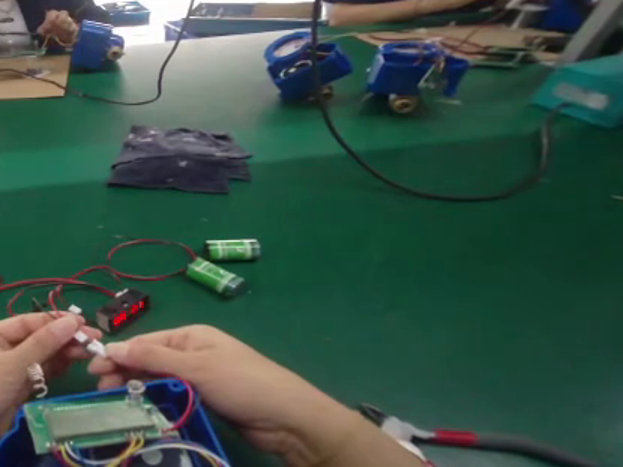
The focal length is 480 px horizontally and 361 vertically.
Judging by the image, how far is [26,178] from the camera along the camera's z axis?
540mm

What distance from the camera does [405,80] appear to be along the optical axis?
2.700 feet

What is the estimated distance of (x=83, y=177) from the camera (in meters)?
0.567

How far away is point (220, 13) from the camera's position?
193.5 centimetres

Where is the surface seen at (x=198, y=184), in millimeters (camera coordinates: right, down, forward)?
(-121, -75, 587)

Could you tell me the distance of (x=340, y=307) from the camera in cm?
47.2

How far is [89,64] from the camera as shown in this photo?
824 millimetres

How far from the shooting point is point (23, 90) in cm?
73.8

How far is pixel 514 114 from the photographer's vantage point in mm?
942

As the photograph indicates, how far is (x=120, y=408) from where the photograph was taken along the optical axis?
0.244m

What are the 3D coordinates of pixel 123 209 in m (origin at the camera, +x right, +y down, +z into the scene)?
(-0.193, -0.031, 0.526)

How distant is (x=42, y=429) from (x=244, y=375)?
11.2 centimetres

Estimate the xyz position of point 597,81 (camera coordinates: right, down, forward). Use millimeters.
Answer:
(354, -283, 883)
